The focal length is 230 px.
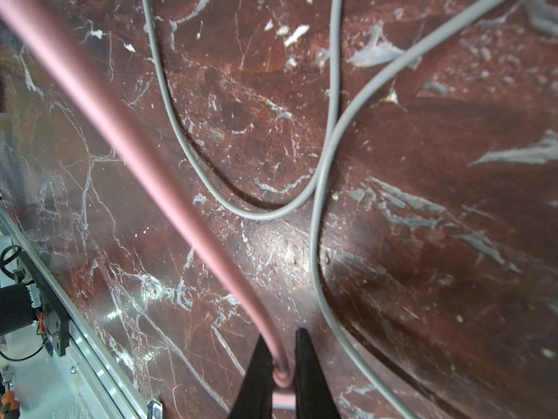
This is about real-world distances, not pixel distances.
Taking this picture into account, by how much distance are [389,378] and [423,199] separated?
7.5 centimetres

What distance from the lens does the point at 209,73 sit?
136mm

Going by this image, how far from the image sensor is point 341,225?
105mm

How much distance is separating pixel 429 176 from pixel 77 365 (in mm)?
459

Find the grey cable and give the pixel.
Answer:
(315, 229)

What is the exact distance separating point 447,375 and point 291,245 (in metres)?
0.079

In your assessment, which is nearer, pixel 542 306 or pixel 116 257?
pixel 542 306

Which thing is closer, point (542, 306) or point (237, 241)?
point (542, 306)

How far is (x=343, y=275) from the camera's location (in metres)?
0.108

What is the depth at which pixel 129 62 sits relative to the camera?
17.7 cm

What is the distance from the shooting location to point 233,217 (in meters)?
0.141

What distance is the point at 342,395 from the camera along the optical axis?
0.385 ft

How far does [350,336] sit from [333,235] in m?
0.045

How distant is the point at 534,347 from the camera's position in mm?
76

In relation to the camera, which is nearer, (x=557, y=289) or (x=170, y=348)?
(x=557, y=289)

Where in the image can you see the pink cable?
(156, 174)

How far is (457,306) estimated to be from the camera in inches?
3.39

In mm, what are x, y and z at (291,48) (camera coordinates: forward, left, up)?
(107, -6, 69)

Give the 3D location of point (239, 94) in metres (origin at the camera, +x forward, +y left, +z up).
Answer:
(0.126, 0.021, 0.058)
